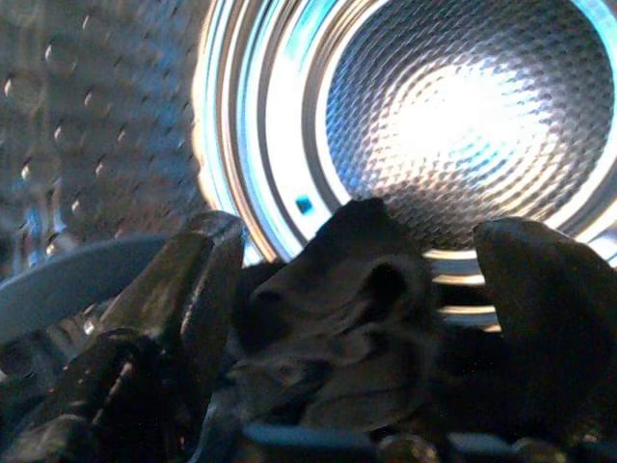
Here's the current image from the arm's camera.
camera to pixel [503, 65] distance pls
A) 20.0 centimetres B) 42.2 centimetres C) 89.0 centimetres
B) 42.2 centimetres
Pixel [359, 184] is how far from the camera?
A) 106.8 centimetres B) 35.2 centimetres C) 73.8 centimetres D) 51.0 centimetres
D) 51.0 centimetres
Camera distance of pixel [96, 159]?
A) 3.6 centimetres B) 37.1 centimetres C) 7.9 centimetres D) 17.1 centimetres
B) 37.1 centimetres
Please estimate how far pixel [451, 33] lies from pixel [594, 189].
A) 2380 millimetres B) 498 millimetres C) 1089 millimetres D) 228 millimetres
D) 228 millimetres
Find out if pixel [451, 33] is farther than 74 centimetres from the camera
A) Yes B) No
B) No
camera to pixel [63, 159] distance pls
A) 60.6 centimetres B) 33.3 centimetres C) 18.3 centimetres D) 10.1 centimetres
B) 33.3 centimetres
